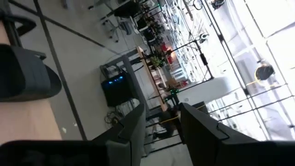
end effector tip to the black slide at x=23, y=74 distance (cm):
25.8
